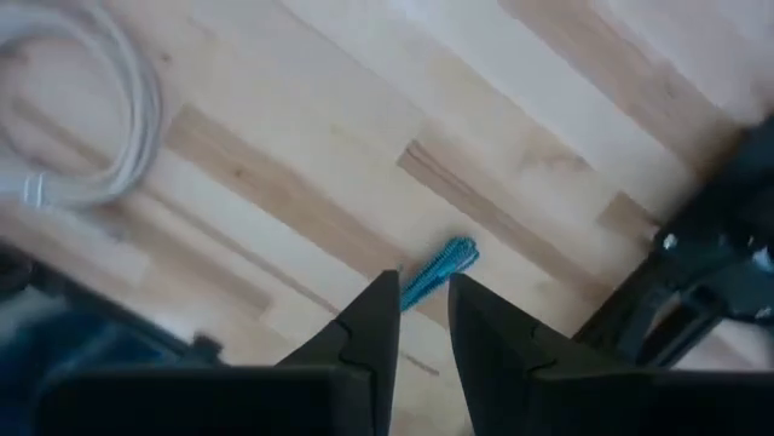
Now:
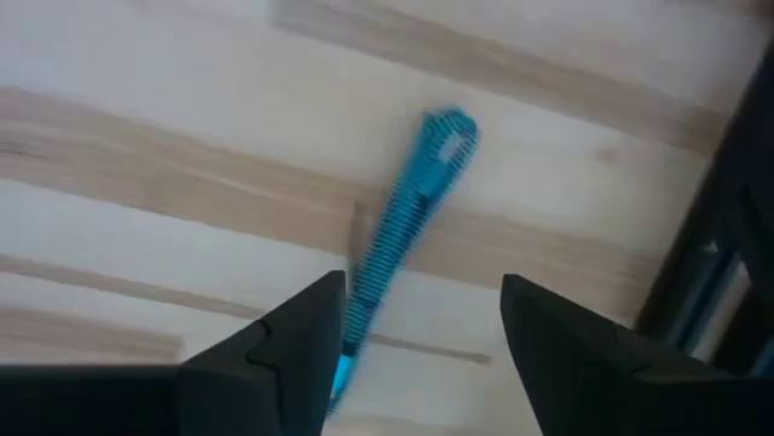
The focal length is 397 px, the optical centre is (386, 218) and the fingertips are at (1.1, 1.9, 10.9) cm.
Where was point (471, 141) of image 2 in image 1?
[473, 260]
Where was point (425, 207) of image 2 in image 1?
[437, 282]
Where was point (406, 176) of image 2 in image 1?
[432, 261]
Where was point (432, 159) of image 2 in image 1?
[449, 258]
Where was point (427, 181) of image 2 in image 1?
[442, 269]
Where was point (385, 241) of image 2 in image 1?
[410, 291]
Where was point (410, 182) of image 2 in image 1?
[434, 267]
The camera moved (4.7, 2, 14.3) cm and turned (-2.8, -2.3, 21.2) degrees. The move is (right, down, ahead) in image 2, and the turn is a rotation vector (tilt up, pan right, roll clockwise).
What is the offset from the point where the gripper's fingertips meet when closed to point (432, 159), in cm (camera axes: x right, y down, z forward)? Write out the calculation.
Match in image 1: (449, 258)
Lens distortion: small
Without the rotation = (449, 258) rotated by (2.8, 2.3, -21.2) degrees = (472, 211)
Disparity in y = 211 − 159 = 52 px
Pixels from centre = 211 − 218 = -7 px
Depth = (focal length × move down − pixels from centre × move ahead) ÷ disparity = (397 × 2 − (-7) × 14.3) ÷ 52 = (794 − (-100.1)) ÷ 52 = 894.1 ÷ 52 = 17.2 cm
Right of the camera = (x − centre x) × depth ÷ focal length = (432 − 386) × 17.2 ÷ 397 = 2.0 cm
Down from the camera = (y − centre y) × depth ÷ focal length = (159 − 218) × 17.2 ÷ 397 = -2.6 cm
From the fingertips = (right, down, depth) − fingertips = (2.0, -2.6, 17.2) − (1.1, 1.9, 10.9) = (0.9, -4.5, 6.3) cm
Between the fingers? no
